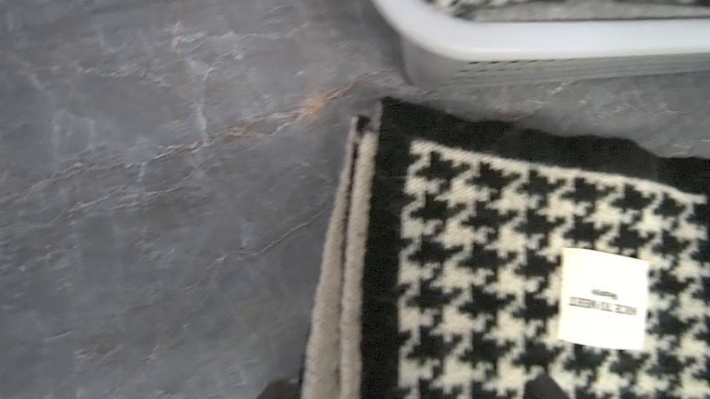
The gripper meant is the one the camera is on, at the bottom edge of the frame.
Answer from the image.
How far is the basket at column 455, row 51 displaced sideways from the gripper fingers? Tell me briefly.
Approximately 0.019 metres to the right.
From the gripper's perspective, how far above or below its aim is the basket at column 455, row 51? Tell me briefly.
A correction of 0.066 metres up.
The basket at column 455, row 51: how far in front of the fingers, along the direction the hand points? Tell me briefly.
Still 0.078 metres.
